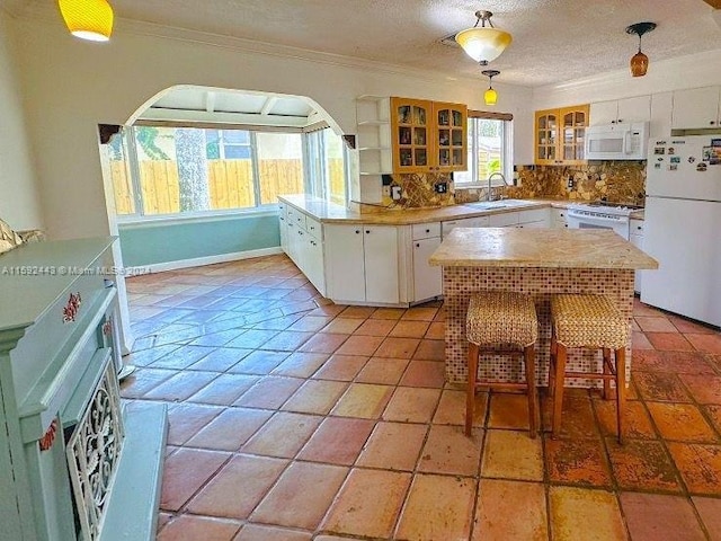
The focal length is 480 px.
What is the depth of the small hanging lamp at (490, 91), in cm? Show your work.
Edge pixels: (490, 68), (490, 105)
Physical size ≈ 32.0 cm
Size in the image = 105 - 68 = 37 px
Distance from the camera = focal length · physical size / size in the image = 480 · 32.0 / 37 = 415.1 cm
